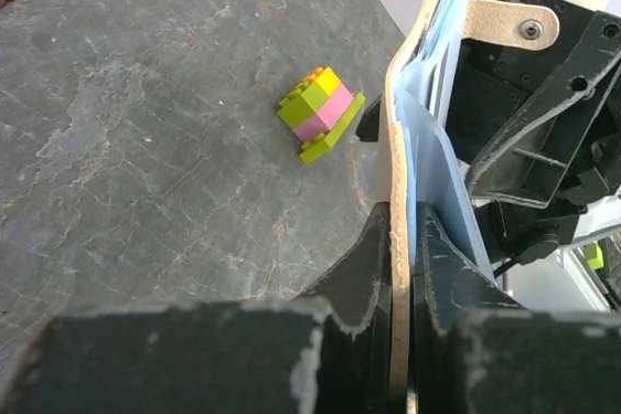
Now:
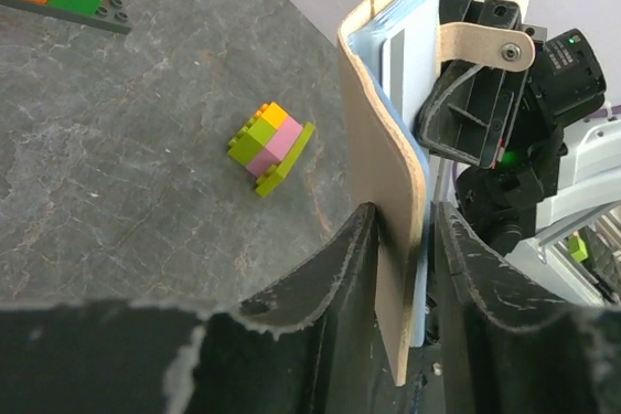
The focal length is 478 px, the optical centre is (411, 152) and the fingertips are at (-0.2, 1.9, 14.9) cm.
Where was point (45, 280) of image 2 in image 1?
[95, 221]
